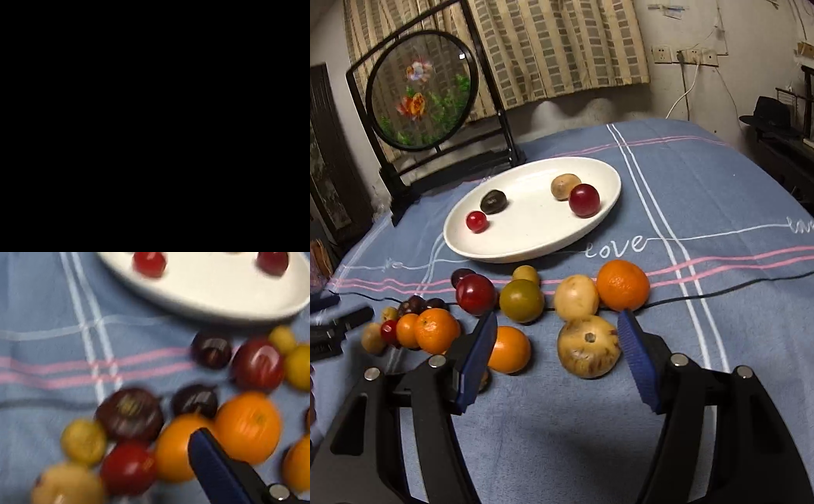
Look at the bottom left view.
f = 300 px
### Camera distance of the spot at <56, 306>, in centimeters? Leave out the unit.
23.7

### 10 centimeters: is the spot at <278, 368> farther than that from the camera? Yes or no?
Yes

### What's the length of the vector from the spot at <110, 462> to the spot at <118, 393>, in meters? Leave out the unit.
0.049

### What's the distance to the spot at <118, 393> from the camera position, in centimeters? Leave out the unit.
18.5

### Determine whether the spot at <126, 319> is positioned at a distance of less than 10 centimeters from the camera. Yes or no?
No

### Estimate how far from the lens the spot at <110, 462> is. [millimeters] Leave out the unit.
150

